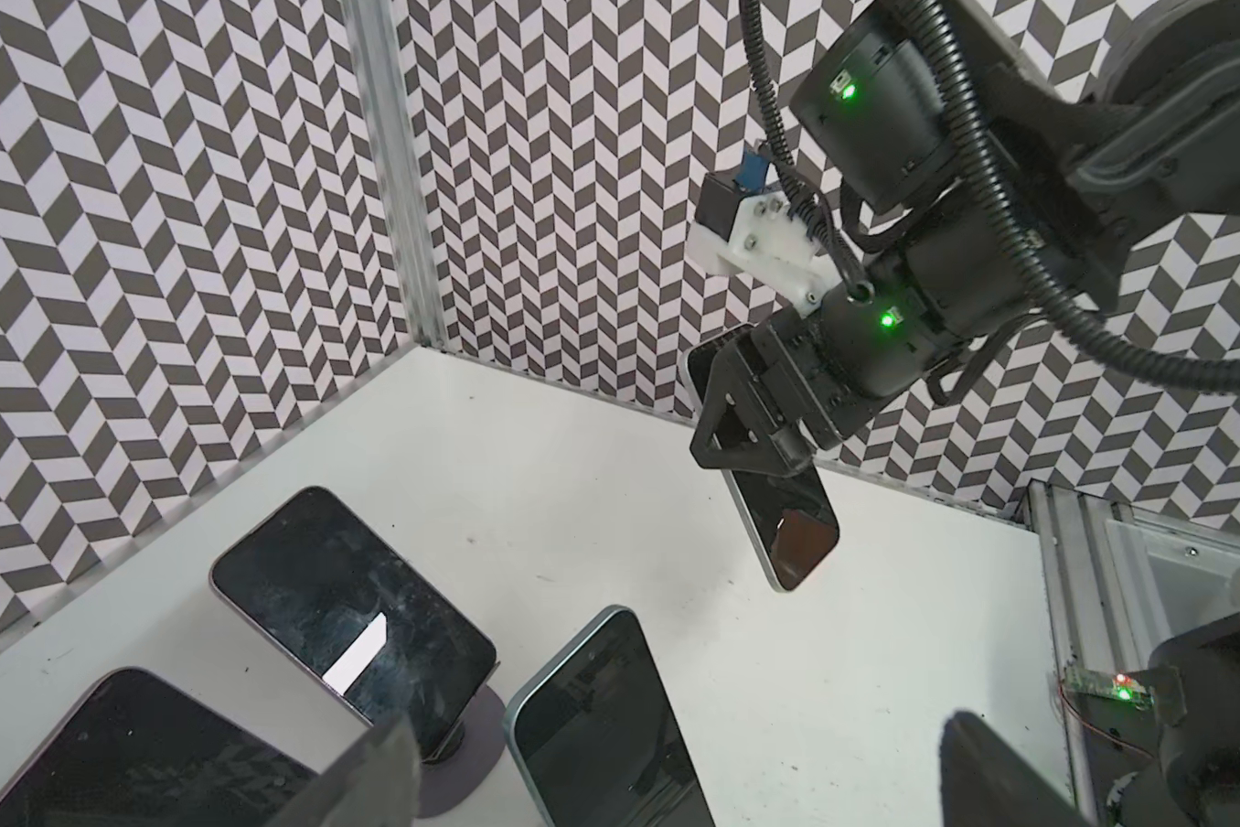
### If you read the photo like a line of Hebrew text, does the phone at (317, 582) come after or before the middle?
After

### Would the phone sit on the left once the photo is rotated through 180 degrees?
No

